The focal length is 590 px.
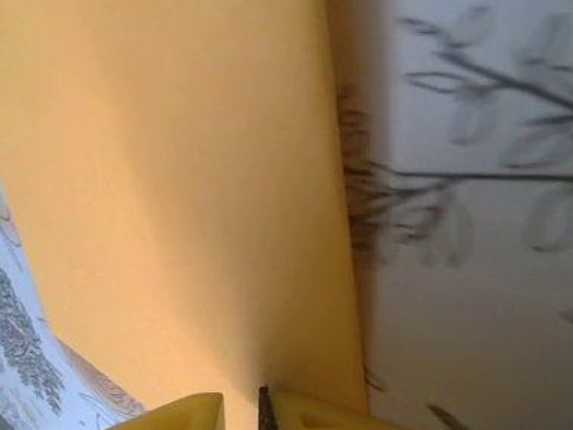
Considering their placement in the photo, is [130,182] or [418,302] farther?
[130,182]

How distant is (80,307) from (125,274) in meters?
0.029

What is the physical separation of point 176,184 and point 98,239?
3.3 centimetres

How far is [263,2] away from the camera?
61mm

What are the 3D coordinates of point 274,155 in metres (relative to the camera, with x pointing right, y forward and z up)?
(-0.002, 0.071, 0.007)

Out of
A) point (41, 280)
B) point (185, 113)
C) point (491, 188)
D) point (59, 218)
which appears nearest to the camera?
point (491, 188)

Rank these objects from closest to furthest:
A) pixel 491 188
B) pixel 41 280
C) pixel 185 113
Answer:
pixel 491 188 → pixel 185 113 → pixel 41 280

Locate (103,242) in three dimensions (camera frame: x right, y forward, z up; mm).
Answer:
(-35, 110, -5)

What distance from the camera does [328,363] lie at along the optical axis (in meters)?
0.082

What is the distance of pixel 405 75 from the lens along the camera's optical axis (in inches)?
2.11

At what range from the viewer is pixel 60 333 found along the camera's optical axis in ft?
0.480

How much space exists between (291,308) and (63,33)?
5.3cm

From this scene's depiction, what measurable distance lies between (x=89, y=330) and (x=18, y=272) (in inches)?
1.28

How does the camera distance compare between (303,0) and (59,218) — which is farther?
(59,218)

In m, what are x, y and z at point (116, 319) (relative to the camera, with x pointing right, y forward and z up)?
(-0.036, 0.122, -0.022)

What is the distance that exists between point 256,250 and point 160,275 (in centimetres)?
2.7

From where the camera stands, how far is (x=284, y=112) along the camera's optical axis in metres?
0.067

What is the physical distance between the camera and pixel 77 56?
0.087 metres

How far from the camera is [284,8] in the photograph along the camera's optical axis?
0.197 feet

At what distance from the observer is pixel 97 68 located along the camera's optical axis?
85 millimetres

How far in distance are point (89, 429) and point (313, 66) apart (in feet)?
0.496

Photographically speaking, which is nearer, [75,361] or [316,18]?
[316,18]

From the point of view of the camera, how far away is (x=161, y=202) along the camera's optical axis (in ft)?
0.295
